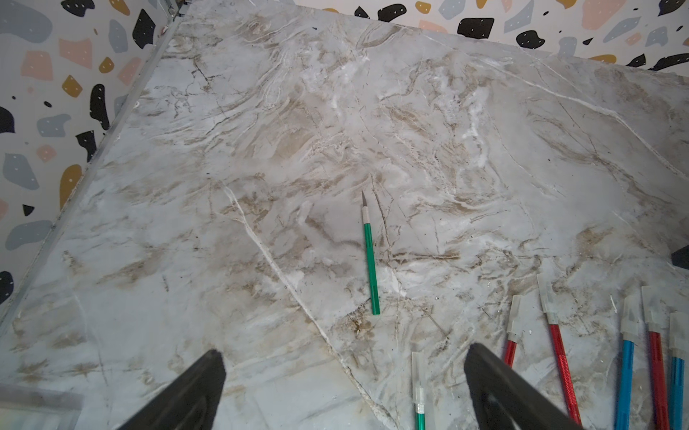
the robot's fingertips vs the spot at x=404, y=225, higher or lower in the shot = lower
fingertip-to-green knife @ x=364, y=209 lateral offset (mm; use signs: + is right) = 29
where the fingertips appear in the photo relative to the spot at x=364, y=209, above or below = below
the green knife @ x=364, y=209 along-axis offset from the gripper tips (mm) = 200
